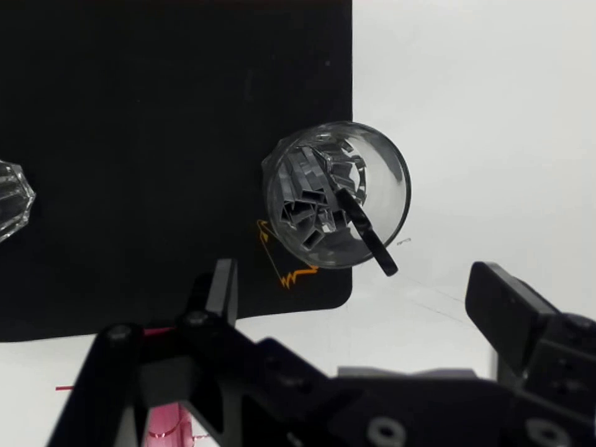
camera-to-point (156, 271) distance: 36.3 cm
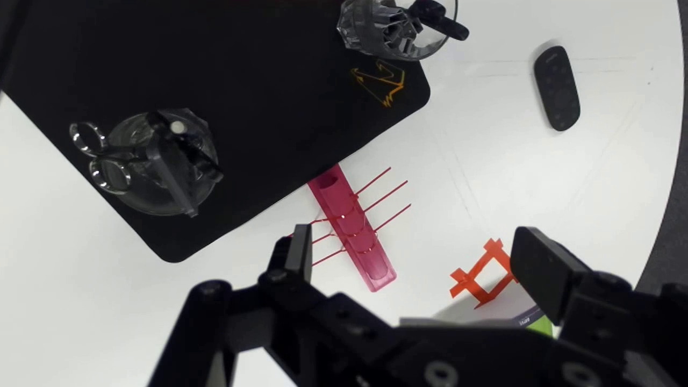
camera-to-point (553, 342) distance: 9.5 cm
